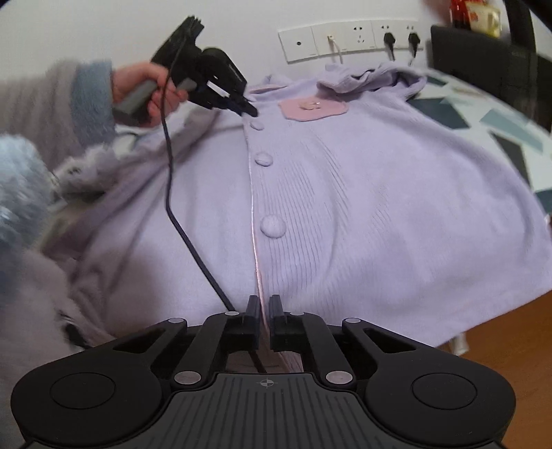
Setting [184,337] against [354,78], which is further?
[354,78]

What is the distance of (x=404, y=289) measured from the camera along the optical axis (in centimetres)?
15.5

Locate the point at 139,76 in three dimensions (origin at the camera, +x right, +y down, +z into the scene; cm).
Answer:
(-14.7, -19.0, 23.6)

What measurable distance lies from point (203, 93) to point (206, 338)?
1.122ft

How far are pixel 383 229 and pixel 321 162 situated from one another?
115mm

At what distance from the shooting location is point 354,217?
0.204 meters

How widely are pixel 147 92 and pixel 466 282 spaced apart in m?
0.359

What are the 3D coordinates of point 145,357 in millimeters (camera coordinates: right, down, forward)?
(-32, 32, 60)

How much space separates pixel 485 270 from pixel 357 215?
0.383 ft

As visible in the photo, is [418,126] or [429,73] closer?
[418,126]

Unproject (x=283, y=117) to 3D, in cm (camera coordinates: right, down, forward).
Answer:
(3.1, -19.3, 38.5)

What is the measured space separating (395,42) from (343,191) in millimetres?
618

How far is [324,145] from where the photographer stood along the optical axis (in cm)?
29.2

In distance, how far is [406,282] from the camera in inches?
6.18

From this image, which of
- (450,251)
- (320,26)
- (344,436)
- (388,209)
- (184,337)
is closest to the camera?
(344,436)

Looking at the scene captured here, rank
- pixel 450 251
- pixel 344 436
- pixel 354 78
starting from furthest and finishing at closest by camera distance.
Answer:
pixel 354 78
pixel 450 251
pixel 344 436

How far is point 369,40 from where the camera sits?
1.614 ft

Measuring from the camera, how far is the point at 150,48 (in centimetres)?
47.9

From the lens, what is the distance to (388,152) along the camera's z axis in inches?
9.93

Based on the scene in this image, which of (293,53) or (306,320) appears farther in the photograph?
(293,53)

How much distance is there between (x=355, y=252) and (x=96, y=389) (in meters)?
0.175

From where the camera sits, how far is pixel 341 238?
193mm

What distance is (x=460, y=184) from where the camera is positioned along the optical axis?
19.1 cm
